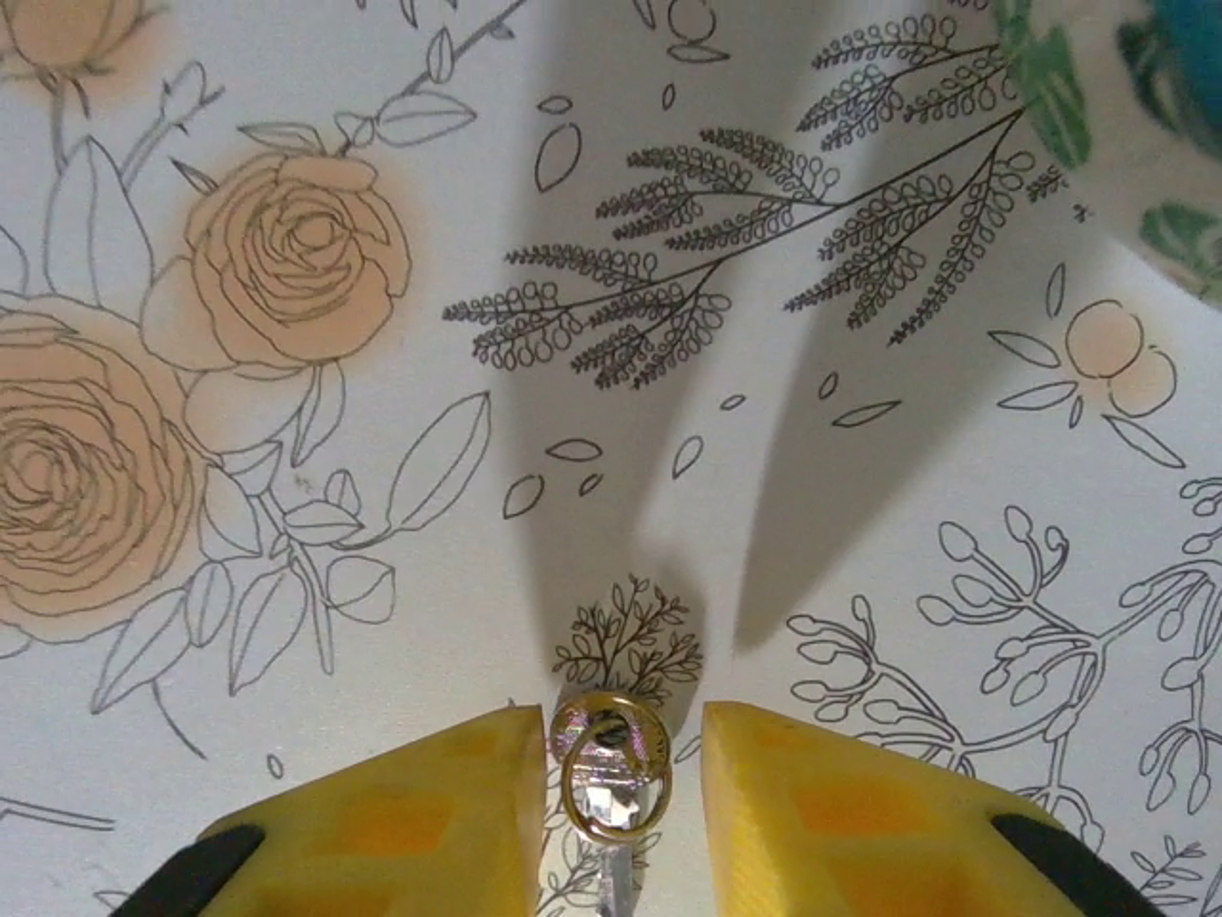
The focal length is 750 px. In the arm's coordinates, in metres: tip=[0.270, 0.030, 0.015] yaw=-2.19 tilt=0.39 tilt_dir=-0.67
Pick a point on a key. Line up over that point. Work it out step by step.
Key: pixel (608, 812)
Going straight down, the gripper lands at: (626, 741)
Gap right in the picture ≈ -0.002 m
Gap up in the picture ≈ -0.010 m
Picture right, in the arm's axes = (cos(yaw), sin(yaw)) = (cos(-2.19), sin(-2.19)) = (-0.580, -0.814)
Picture up, in the arm's axes = (-sin(yaw), cos(yaw)) = (0.814, -0.580)
Move = gap right × picture right + gap up × picture up = -0.002 × (-0.580, -0.814) + (-0.010) × (0.814, -0.580) = (-0.007, 0.007) m
New position = tip + move = (0.270, 0.030) + (-0.007, 0.007) = (0.263, 0.037) m
Distance to move = √((-0.007)² + 0.007²) = 0.010 m
Lined up already (within 0.02 m)? 0.010 < 0.02, so yes
